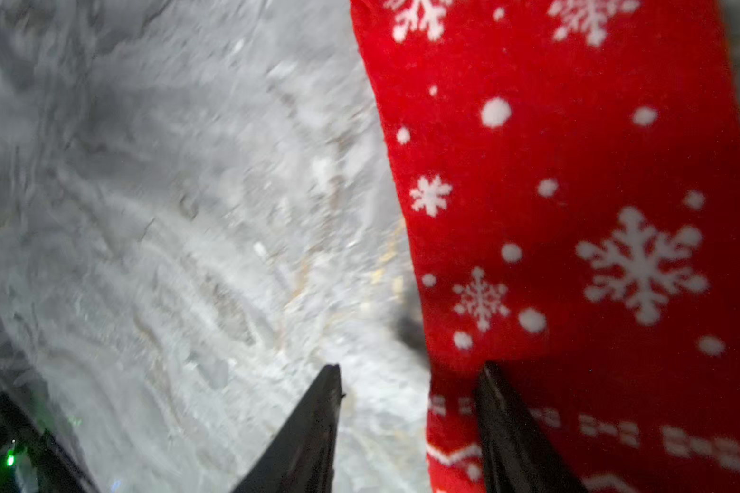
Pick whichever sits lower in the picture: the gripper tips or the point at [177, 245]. The gripper tips
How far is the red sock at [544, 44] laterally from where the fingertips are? Right by 3.1 centimetres
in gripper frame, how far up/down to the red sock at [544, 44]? Up by 8.5 centimetres
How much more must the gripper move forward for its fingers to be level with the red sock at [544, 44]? 2.3 centimetres
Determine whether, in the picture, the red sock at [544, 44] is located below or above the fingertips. Above
